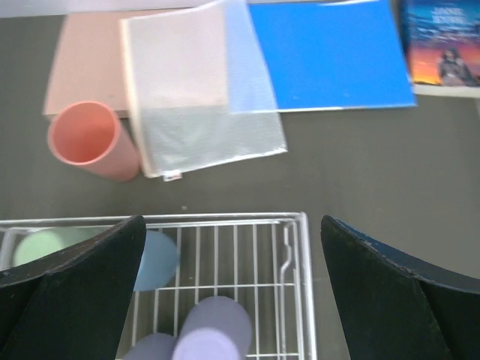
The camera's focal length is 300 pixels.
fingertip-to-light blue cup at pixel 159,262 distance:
8.5 in.
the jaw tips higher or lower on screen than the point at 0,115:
Lower.
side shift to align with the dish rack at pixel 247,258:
Right 0.6 in.
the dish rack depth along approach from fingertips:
4.6 in.
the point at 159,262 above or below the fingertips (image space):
Below.
